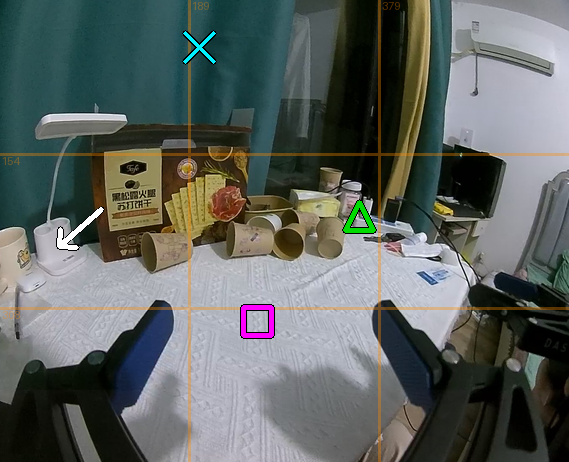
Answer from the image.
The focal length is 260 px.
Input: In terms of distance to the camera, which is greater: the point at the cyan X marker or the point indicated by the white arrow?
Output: the point at the cyan X marker
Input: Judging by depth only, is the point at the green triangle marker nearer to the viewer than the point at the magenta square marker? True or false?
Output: false
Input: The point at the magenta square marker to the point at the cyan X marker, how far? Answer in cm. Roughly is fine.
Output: 62 cm
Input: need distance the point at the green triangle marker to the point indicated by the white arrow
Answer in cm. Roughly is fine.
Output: 81 cm
